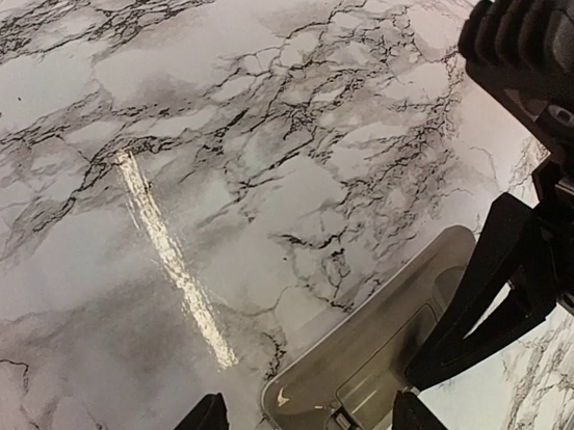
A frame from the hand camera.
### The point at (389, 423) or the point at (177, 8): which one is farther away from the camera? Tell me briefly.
It's the point at (177, 8).

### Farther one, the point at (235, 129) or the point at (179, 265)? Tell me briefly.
The point at (235, 129) is further.

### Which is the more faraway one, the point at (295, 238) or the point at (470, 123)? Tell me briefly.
The point at (470, 123) is further away.

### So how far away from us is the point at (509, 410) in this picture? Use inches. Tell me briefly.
7 inches, roughly.

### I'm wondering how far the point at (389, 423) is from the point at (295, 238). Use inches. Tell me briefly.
Somewhere around 3 inches.

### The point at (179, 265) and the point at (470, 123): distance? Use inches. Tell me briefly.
Approximately 8 inches.

